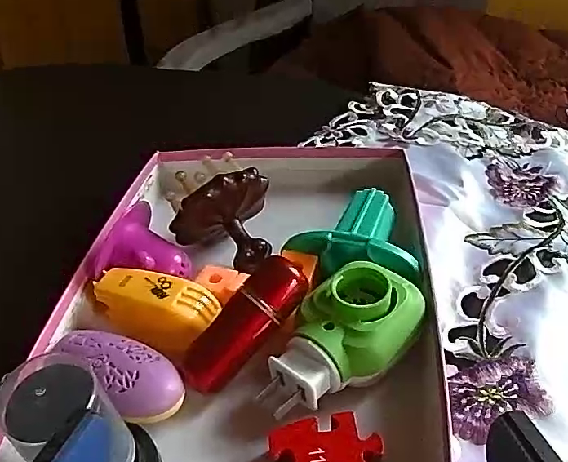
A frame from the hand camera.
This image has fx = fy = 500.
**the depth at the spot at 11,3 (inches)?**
35.0in.

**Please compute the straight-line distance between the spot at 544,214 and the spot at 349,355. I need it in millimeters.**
220mm.

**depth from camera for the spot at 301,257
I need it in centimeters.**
26.8cm.

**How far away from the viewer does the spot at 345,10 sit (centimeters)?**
100.4cm.

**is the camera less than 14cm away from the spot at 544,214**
No.

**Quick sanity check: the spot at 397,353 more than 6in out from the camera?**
Yes.

